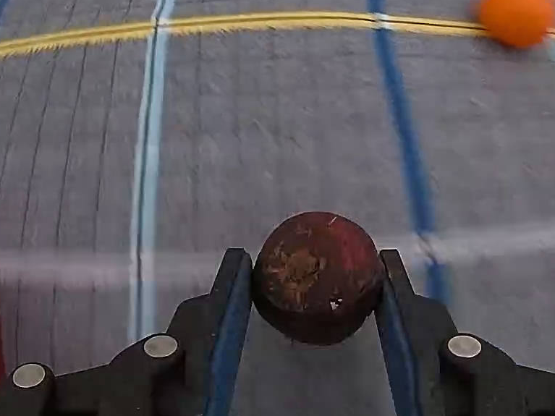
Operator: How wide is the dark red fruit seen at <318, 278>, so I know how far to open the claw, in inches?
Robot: 1.3 inches.
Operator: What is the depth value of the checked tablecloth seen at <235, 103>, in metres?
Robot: 0.176 metres.
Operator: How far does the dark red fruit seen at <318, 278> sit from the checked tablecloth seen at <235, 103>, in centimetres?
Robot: 9.2 centimetres.
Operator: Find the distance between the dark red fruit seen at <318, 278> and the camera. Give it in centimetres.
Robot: 10.5 centimetres.
